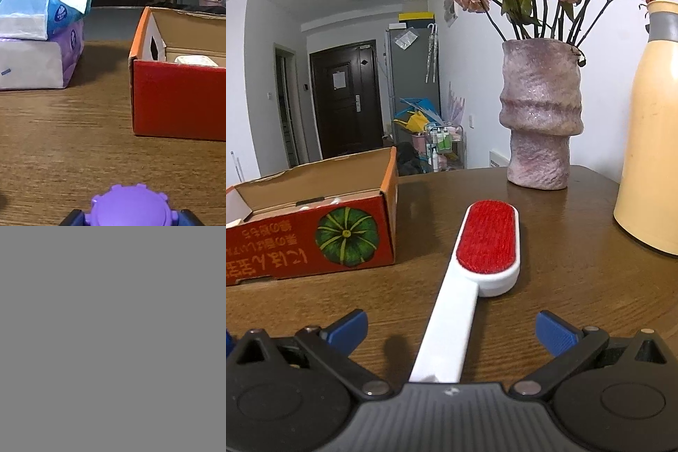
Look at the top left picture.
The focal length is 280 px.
| less depth (the point at (155,107) vs the point at (120,194)) | point at (120,194) |
| farther target (the point at (43,72), the brown table seen at (58,151)) | point at (43,72) |
| camera-to-point at (111,99) distance (cm) | 30.6 |
